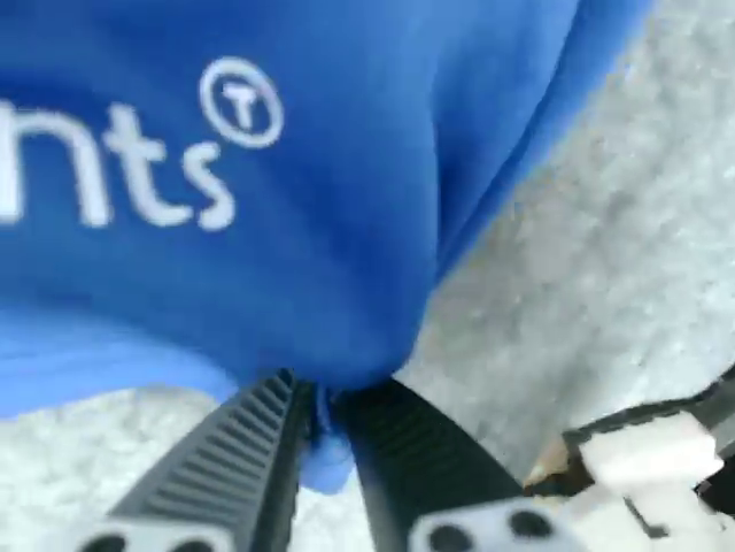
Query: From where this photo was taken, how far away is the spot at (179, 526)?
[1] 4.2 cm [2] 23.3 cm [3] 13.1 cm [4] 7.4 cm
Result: 4
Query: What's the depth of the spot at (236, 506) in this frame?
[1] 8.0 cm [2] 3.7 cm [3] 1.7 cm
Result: 1
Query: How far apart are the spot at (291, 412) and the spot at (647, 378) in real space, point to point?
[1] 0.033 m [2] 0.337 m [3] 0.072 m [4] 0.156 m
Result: 4
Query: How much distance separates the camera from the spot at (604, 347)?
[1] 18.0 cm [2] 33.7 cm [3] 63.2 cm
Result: 1
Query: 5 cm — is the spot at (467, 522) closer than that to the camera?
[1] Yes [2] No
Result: 2
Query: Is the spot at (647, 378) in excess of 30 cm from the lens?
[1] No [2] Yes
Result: 1
